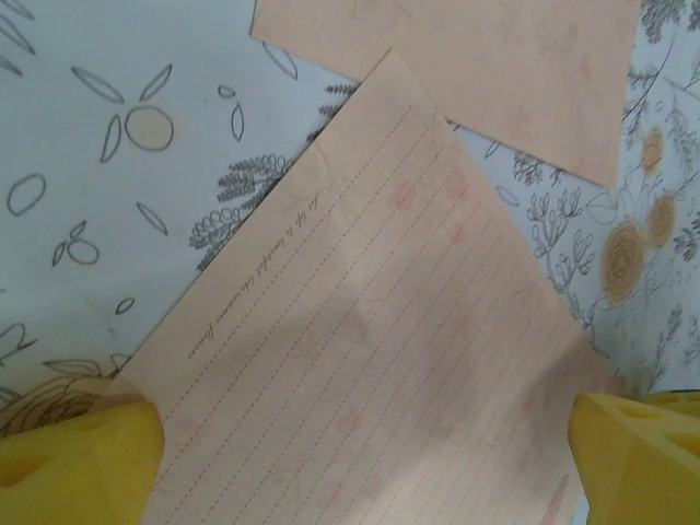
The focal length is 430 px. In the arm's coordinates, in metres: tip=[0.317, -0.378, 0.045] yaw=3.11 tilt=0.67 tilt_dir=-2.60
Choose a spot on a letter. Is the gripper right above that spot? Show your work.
Letter: pixel (371, 317)
Spot straight below the gripper: (306, 381)
Offset right in the picture ≈ 0.021 m
Offset up in the picture ≈ 0.015 m
Picture right, in the arm's axes = (cos(yaw), sin(yaw)) = (cos(3.11), sin(3.11)) = (-1.000, 0.032)
Picture up, in the arm's axes = (-sin(yaw), cos(yaw)) = (-0.032, -1.000)
Move = offset right × picture right + offset up × picture up = 0.021 × (-1.000, 0.032) + 0.015 × (-0.032, -1.000) = (-0.021, -0.014) m
New position = tip + move = (0.317, -0.378) + (-0.021, -0.014) = (0.296, -0.392) m
Distance to move = √((-0.021)² + (-0.014)²) = 0.025 m
Lined up (within 0.02 m)? 0.025 ≥ 0.02, so no
